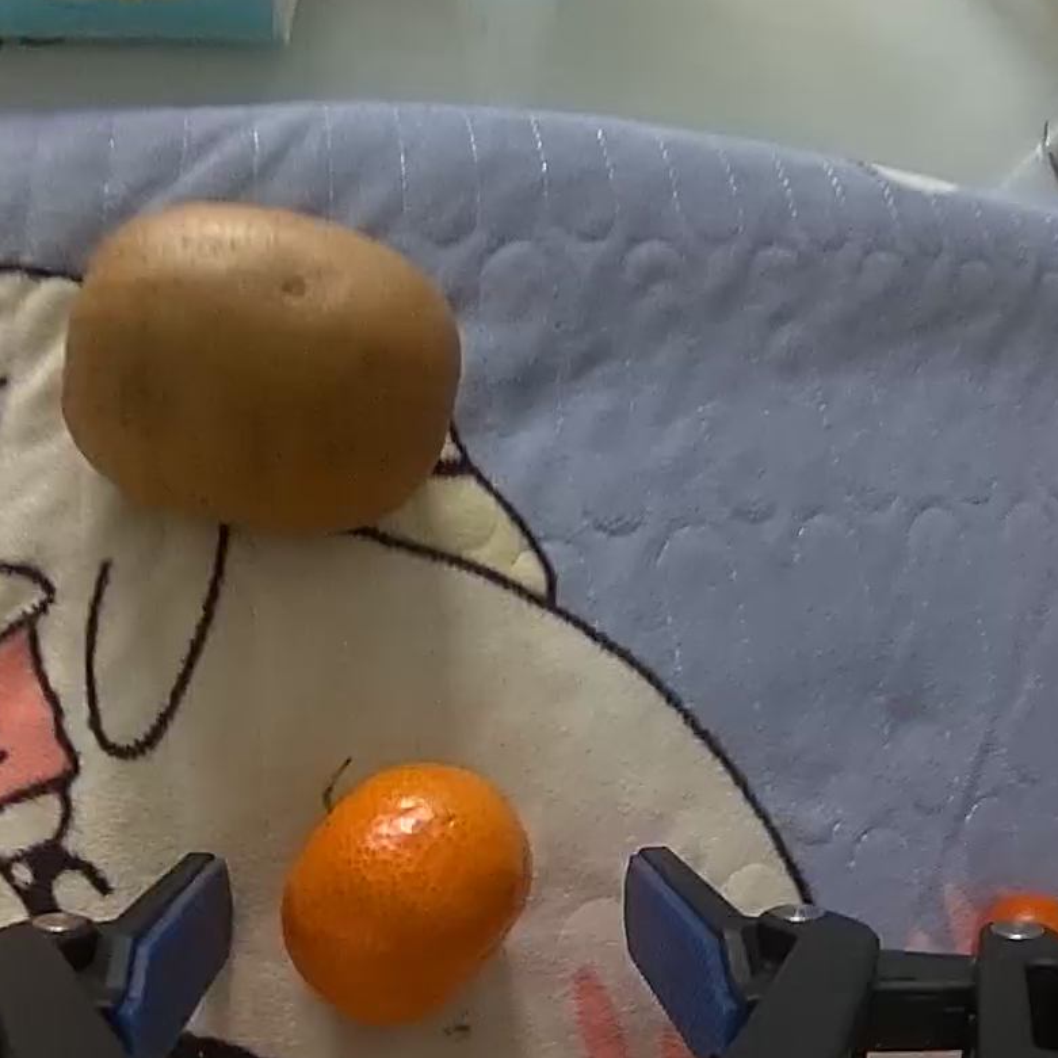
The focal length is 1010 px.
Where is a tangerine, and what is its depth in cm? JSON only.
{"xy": [408, 890], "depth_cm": 13.6}
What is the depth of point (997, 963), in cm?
8.3
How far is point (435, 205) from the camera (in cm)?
20.0
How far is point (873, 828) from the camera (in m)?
0.19
